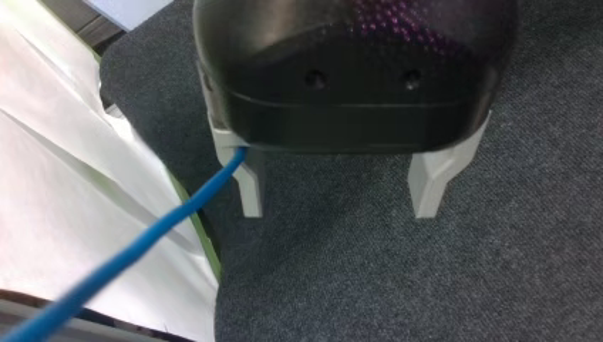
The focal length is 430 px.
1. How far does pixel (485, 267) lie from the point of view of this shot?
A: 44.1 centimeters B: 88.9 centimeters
A
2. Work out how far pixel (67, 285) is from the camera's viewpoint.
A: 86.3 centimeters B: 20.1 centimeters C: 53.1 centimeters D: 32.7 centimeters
D
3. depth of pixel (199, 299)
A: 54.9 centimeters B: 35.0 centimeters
A
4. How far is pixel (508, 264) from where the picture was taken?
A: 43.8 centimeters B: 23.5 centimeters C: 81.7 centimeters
A
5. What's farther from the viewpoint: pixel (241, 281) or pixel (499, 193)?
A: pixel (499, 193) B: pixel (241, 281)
B
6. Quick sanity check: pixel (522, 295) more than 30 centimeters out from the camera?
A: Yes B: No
A
